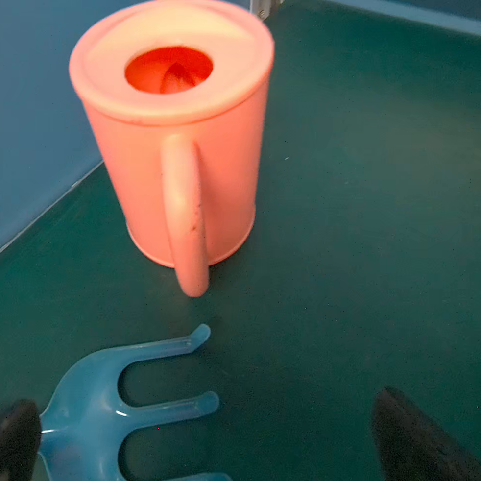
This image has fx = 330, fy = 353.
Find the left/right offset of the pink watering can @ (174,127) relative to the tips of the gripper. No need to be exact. 1 centimeter left.
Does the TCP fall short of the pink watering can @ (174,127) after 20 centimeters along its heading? No.
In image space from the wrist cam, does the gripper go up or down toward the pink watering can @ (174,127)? Up.
